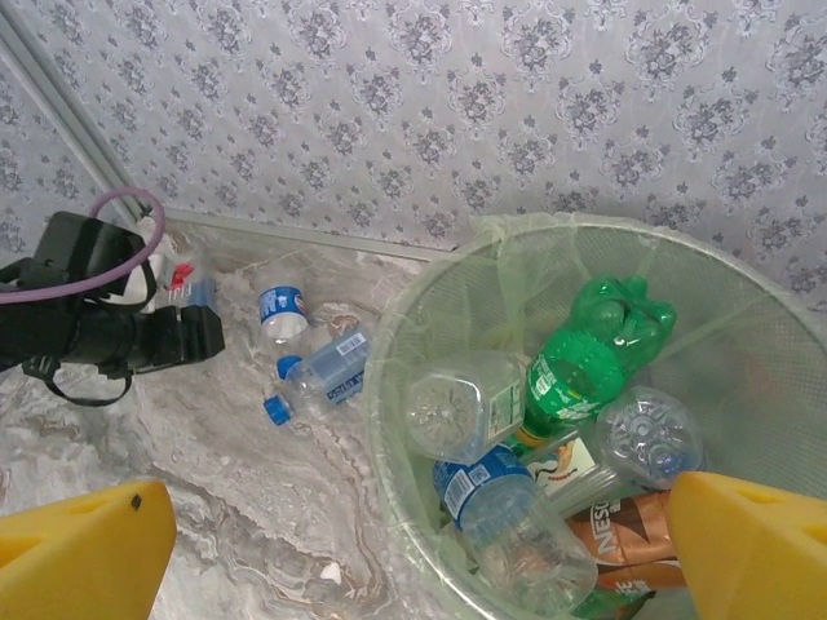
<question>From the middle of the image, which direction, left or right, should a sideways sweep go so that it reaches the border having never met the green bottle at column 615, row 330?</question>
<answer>left</answer>
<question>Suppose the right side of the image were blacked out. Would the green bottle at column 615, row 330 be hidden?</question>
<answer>yes</answer>
